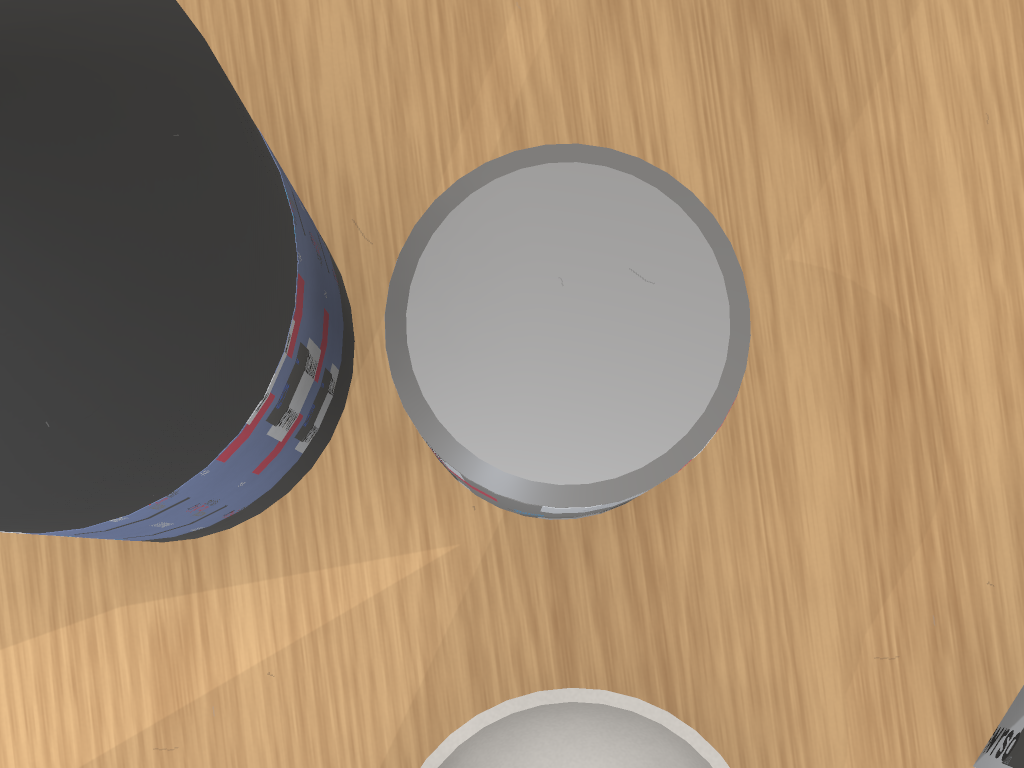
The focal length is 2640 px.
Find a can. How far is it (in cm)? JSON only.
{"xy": [566, 329], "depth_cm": 47.1}
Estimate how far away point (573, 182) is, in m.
0.473
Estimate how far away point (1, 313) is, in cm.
32.5
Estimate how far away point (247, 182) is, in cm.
36.1
